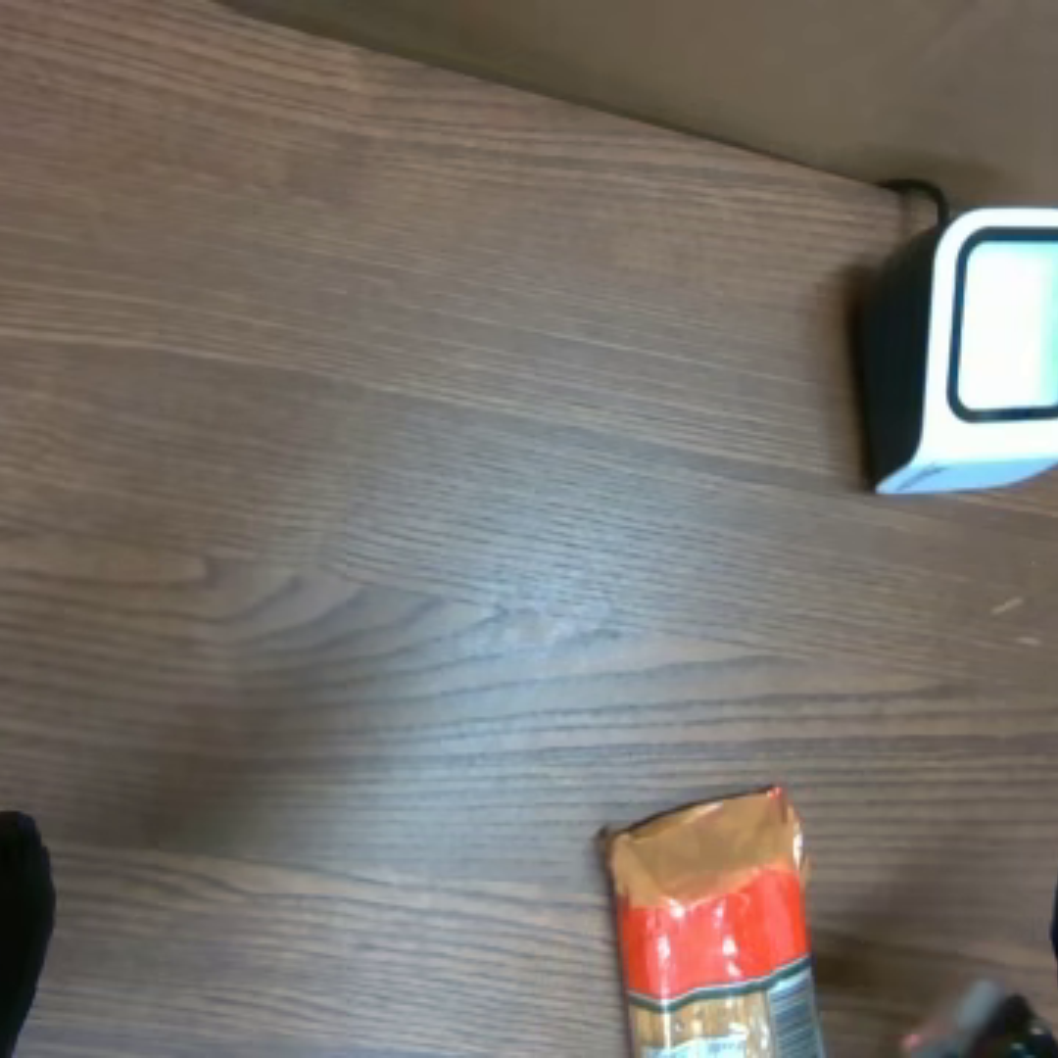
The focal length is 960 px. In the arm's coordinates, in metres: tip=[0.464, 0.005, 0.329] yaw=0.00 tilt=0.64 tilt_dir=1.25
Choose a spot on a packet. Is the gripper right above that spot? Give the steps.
Packet: at (706, 865)
Spot straight below the gripper: (354, 718)
Gap right in the picture: about 0.153 m
Gap up in the picture: about -0.062 m
Picture right, in the arm's axes = (cos(yaw), sin(yaw)) = (cos(0.00), sin(0.00)) = (1.000, 0.000)
Picture up, in the arm's axes = (-sin(yaw), cos(yaw)) = (0.000, 1.000)
Move = gap right * picture right + gap up * picture up = 0.153 * (1.000, 0.000) + (-0.062) * (0.000, 1.000) = (0.153, -0.062) m
Goal = tip + move = (0.464, 0.005) + (0.153, -0.062) = (0.617, -0.057) m
Distance to move = sqrt(0.153^2 + (-0.062)^2) = 0.165 m
Lined up (within 0.02 m)? 0.165 >= 0.02, so no
